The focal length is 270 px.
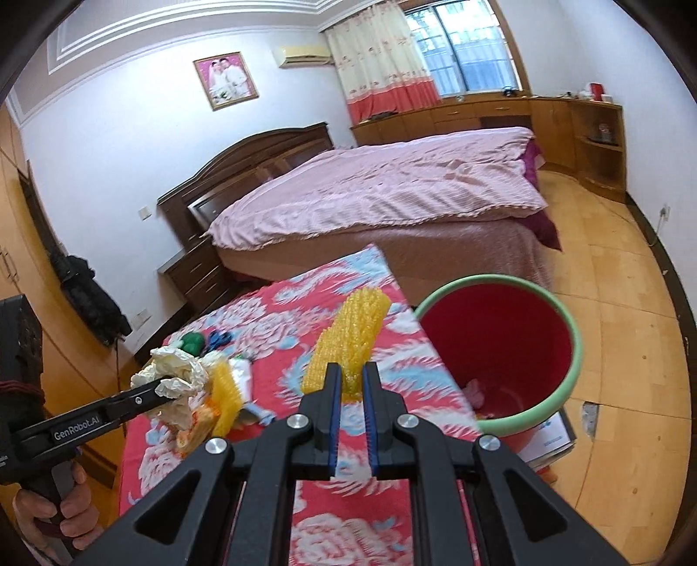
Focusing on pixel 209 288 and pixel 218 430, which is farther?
pixel 209 288

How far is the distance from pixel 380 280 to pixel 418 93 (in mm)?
3213

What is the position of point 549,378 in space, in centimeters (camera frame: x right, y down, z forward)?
(31.8, 12.0, 32.7)

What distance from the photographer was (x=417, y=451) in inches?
2.58

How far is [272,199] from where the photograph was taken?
170.6cm

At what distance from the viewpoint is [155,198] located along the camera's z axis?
158.4 centimetres

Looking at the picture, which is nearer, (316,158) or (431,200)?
(431,200)

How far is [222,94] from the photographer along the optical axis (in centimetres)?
173.0

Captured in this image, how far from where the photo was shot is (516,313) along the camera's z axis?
35.9 centimetres

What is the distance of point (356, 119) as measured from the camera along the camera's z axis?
9.781ft

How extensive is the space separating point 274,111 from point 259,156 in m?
0.611

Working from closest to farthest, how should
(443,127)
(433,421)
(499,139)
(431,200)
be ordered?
1. (433,421)
2. (431,200)
3. (499,139)
4. (443,127)

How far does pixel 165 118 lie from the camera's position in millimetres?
1425

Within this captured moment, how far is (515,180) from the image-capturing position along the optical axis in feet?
2.010

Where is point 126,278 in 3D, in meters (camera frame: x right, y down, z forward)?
(-1.706, -0.183, 1.516)

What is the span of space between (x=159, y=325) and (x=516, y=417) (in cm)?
233.1

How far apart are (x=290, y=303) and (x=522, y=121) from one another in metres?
2.916

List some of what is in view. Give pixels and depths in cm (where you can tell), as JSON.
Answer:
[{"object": "yellow foam fruit net", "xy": [349, 340]}, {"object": "bin", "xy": [501, 348], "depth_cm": 41.8}]
